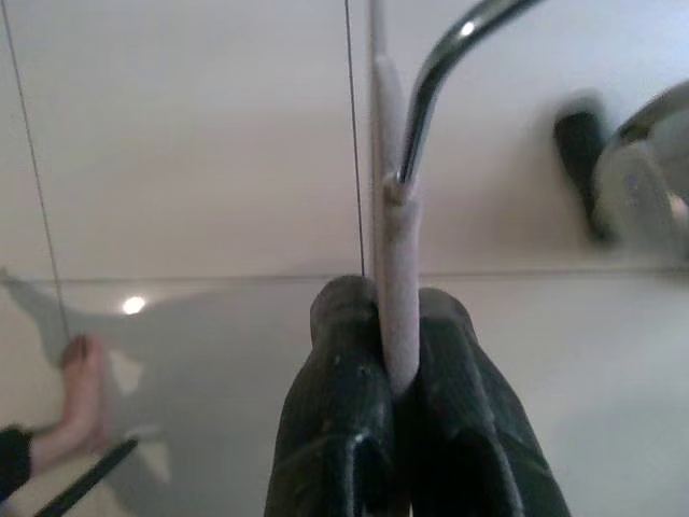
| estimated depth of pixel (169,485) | 84.0 centimetres. |
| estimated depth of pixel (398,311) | 6.5 centimetres. |
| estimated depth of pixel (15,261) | 84.2 centimetres. |
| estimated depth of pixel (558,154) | 55.7 centimetres. |
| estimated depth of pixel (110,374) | 83.6 centimetres. |
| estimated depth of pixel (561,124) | 54.0 centimetres. |
